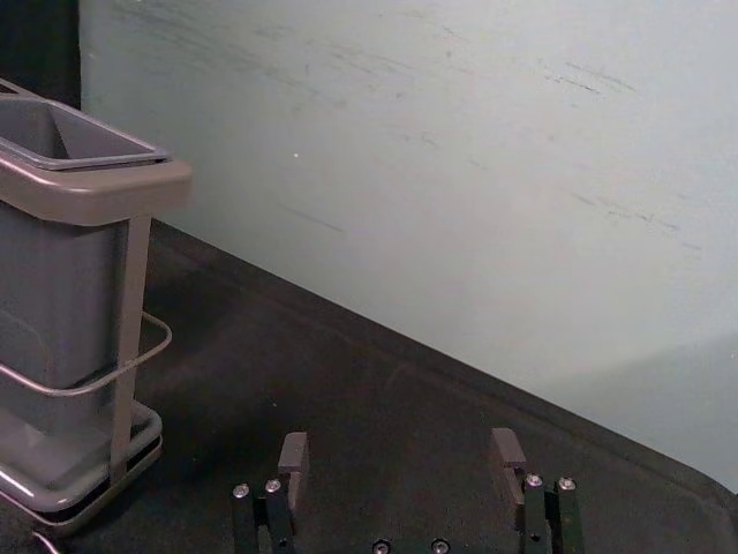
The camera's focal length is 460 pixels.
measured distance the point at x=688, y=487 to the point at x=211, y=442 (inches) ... 14
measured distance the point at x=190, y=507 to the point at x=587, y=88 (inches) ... 24
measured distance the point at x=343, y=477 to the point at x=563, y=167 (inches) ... 20
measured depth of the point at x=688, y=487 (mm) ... 351
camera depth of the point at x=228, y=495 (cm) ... 24
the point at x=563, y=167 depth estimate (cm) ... 61
